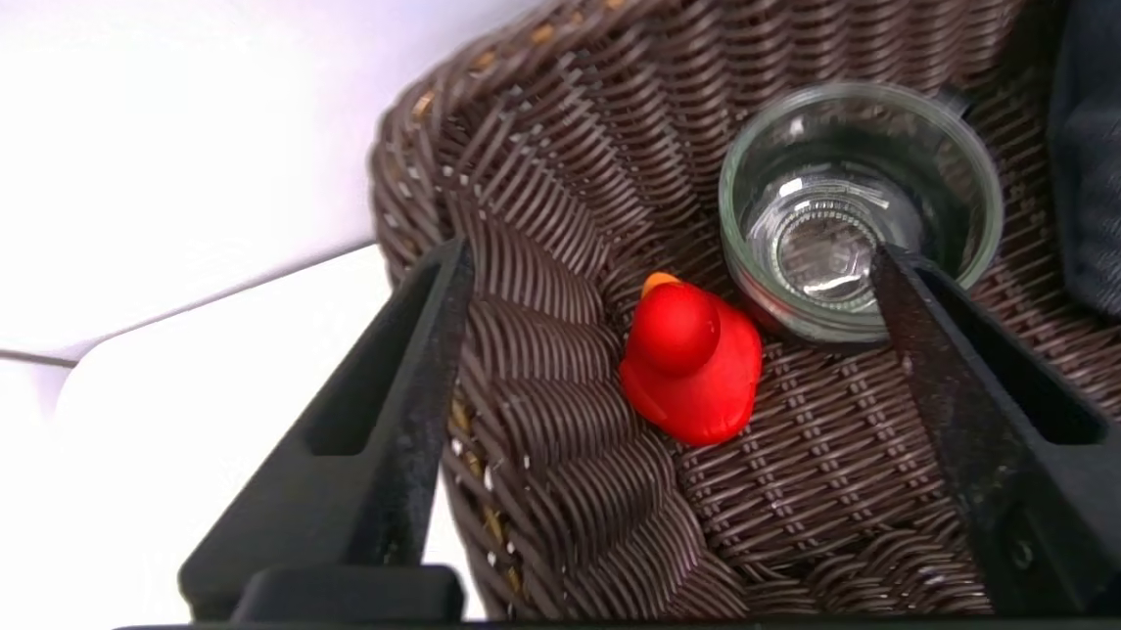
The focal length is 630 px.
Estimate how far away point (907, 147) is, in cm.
18.9
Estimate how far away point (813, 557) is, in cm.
20.1
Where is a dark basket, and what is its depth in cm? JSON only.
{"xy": [550, 149], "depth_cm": 19.1}
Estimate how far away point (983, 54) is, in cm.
21.9
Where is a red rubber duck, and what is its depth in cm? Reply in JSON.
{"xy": [689, 369], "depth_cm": 18.8}
